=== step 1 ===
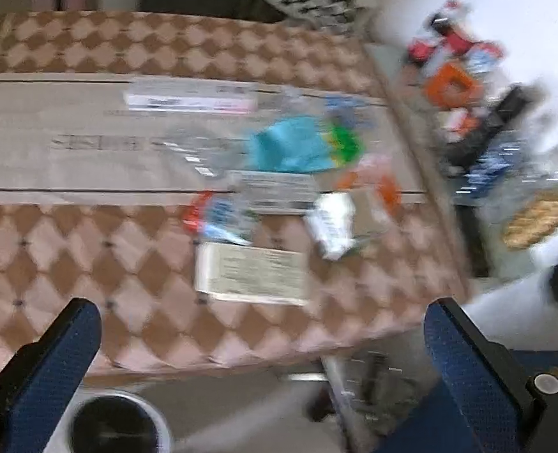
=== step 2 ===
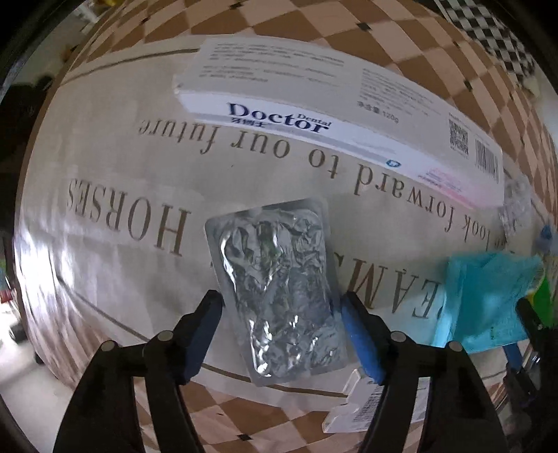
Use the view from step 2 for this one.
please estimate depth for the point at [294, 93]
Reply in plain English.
The z-distance from the camera to the point at [294, 93] is 8.3cm.

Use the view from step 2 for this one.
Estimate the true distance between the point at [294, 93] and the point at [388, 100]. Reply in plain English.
The point at [388, 100] lies at a distance from the point at [294, 93] of about 4.9cm.

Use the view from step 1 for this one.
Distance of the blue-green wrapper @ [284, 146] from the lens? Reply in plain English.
From where the picture was taken, the blue-green wrapper @ [284, 146] is about 56.9cm away.

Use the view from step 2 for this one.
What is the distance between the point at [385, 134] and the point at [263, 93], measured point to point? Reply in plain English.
From the point at [385, 134] to the point at [263, 93] it is 6.0cm.

